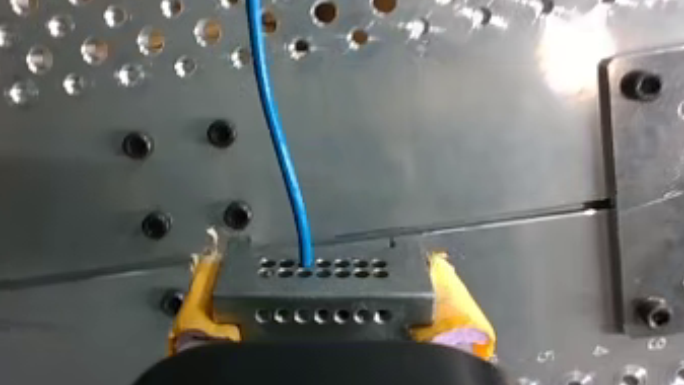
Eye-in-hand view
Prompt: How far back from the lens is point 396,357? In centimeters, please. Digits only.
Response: 8.0

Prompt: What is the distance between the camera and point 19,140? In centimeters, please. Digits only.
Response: 21.5

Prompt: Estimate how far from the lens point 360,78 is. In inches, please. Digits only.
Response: 8.2

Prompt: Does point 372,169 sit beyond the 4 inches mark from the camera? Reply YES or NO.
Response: YES.

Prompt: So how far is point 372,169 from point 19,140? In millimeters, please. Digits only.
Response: 127

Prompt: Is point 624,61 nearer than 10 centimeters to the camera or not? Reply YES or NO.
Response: NO.

